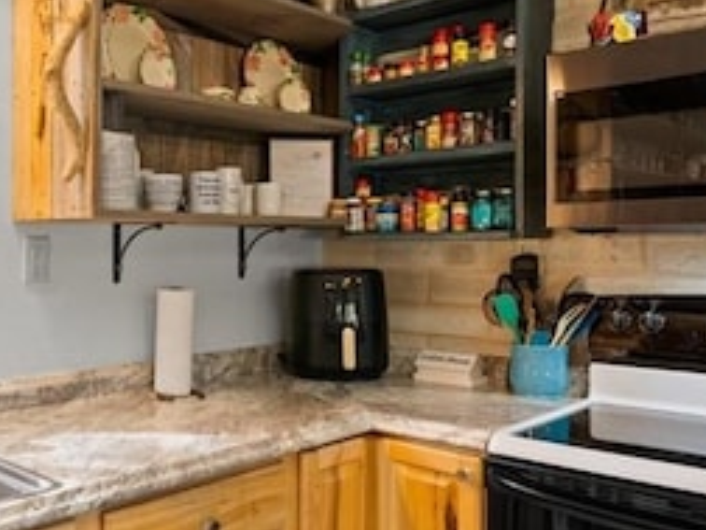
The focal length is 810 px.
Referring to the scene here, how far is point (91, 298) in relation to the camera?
2.00m

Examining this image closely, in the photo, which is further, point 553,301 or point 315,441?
point 553,301

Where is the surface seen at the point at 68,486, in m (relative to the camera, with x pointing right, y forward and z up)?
(-0.47, 1.28, -0.37)

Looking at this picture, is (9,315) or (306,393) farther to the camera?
(306,393)

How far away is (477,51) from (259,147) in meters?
0.67

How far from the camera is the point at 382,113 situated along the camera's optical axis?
2612 millimetres

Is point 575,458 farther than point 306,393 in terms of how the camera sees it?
No

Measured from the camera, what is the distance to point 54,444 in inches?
60.2

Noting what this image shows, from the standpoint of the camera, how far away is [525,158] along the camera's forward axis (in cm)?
222

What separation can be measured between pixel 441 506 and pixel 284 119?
1.08 m

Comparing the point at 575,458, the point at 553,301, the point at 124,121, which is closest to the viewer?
the point at 575,458

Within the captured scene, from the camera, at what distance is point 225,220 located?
80.3 inches

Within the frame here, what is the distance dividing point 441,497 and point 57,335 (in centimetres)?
97

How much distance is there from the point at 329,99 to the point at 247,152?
12.3 inches

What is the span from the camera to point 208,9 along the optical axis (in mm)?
2197

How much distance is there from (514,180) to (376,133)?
1.40 ft

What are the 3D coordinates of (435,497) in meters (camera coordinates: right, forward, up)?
(0.16, 1.84, -0.50)

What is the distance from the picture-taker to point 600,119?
2.04 metres

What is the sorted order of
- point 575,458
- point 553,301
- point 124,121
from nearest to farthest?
point 575,458, point 124,121, point 553,301

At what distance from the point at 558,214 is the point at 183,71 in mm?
1031

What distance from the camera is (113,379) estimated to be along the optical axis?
2.03 metres

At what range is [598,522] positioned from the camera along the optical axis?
5.24 feet

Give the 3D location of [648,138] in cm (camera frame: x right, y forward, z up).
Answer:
(62, 198, 27)
